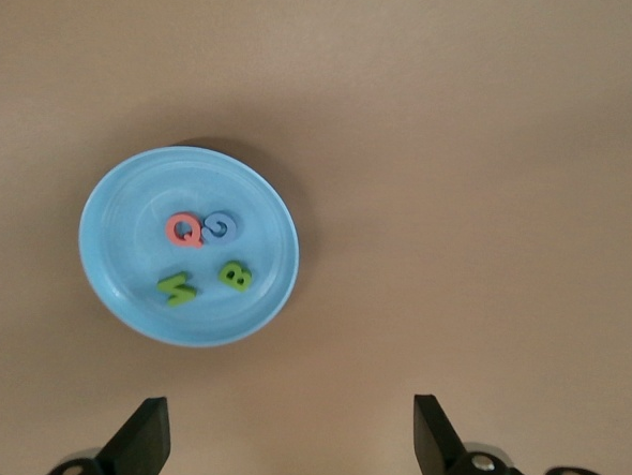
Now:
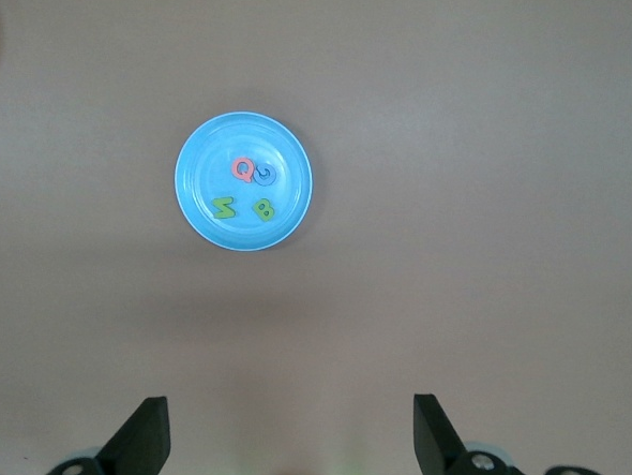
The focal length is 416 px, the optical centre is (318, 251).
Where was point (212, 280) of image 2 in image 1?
[197, 378]
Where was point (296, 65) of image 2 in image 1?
[211, 41]
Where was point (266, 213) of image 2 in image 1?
[240, 282]
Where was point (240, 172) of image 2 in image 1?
[181, 234]
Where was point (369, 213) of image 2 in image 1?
[389, 238]
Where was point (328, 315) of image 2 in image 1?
[364, 377]
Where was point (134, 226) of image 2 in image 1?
[63, 343]
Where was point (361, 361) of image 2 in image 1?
hidden
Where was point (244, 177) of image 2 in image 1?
[190, 240]
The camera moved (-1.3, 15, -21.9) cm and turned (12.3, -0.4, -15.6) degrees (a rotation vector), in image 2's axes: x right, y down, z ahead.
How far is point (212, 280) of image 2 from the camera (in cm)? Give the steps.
Match in image 1: (197, 378)
Lens distortion: small
Without the rotation = (197, 378) rotated by (-12.3, 0.4, 15.6) degrees = (145, 441)
Shift in y = 441 - 280 = 161 px
Pixels from centre = 441 - 251 = 190 px
Depth = (focal length · move down - pixels from centre · move ahead) / shift = (416 · 15 - 190 · (-21.9)) / 161 = (6240 - (-4161)) / 161 = 10401 / 161 = 64.6 cm
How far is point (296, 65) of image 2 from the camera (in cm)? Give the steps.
Match in image 1: (211, 41)
Lens distortion: small
Without the rotation = (211, 41) rotated by (-12.3, 0.4, 15.6) degrees = (267, 125)
Shift in y = 125 - 65 = 60 px
Pixels from centre = 125 - 251 = -126 px
Depth = (focal length · move down - pixels from centre · move ahead) / shift = (416 · 15 - (-126) · (-21.9)) / 60 = (6240 - 2759.4) / 60 = 3480.6 / 60 = 58.0 cm
